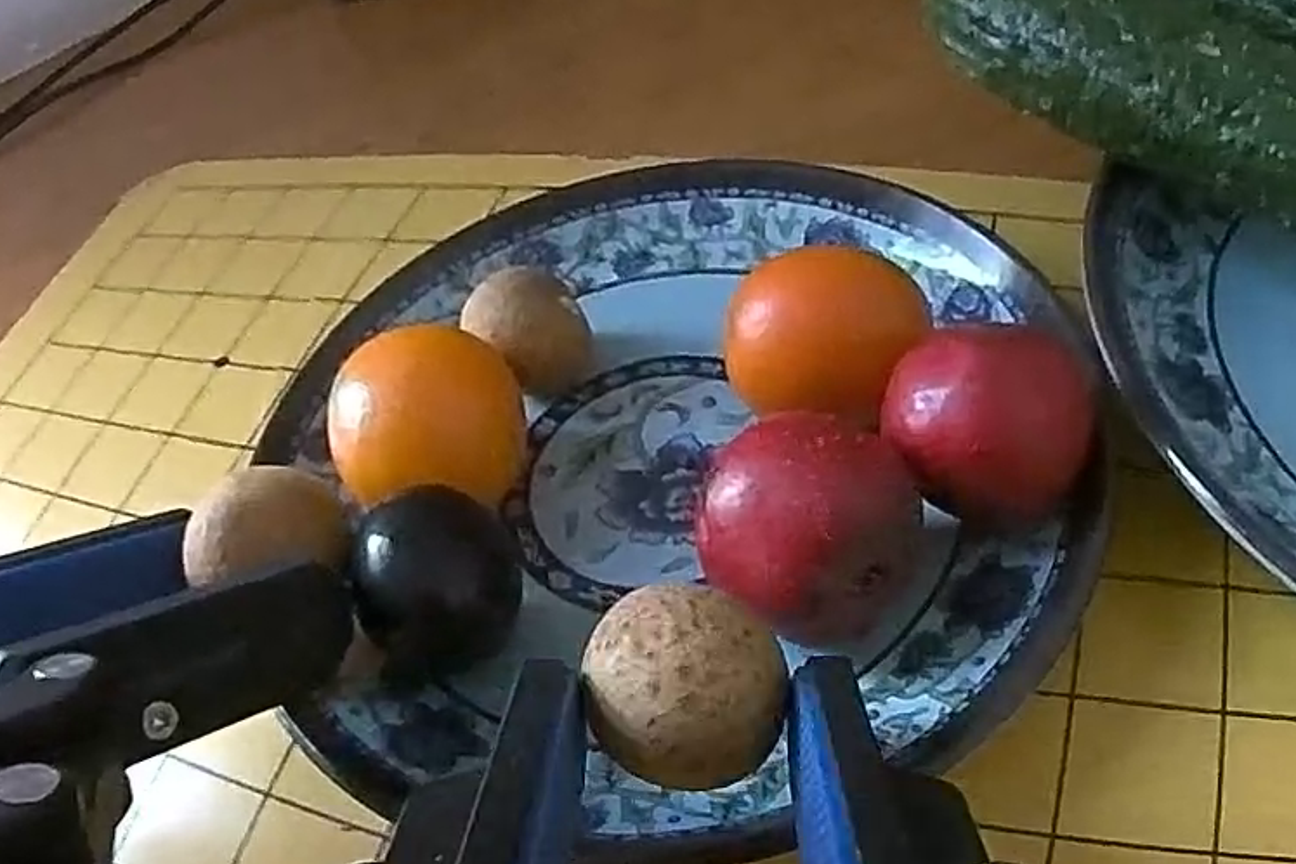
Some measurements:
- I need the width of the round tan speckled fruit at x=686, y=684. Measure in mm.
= 22
